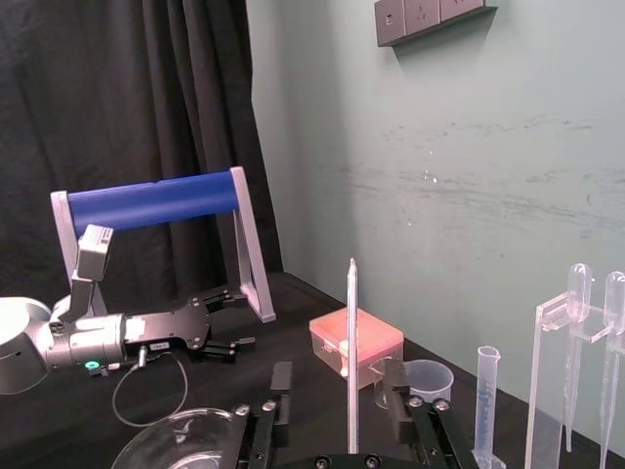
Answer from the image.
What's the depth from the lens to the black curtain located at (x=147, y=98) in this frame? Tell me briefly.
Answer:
Roughly 44.0 inches from the viewpoint.
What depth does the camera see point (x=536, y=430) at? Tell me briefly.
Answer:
Looks like 12.1 inches.
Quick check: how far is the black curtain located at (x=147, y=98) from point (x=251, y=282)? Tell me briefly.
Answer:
Somewhere around 27.2 inches.
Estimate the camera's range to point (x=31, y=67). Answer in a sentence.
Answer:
I'd estimate 43.2 inches.
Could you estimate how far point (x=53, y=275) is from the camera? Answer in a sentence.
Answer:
I'd say 48.9 inches.
